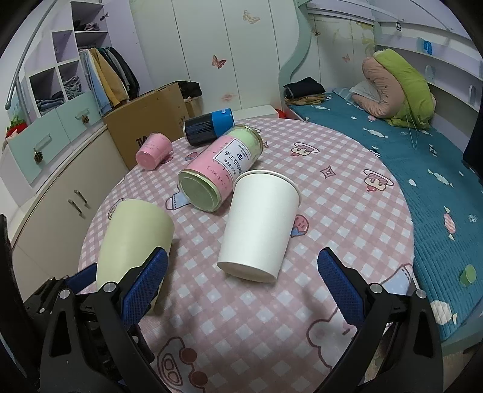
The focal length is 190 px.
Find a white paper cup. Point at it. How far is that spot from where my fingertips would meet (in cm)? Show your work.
Where the fingertips would meet: at (242, 248), depth: about 12.9 cm
White paper cup: at (265, 201), depth: about 15.8 cm
Ahead = object depth - fingertip depth = 15.8 - 12.9 = 2.9 cm
Right of the fingertips: about 2.0 cm
Down from the fingertips: about -3.3 cm
Distance = sqrt(ahead^2 + right^2 + down^2) = sqrt(2.9^2 + 2.0^2 + (-3.3)^2) = 4.8 cm
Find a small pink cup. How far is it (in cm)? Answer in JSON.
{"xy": [156, 147], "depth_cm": 36.3}
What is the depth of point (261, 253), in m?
0.135
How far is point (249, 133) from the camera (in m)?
0.272
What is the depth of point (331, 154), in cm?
29.1
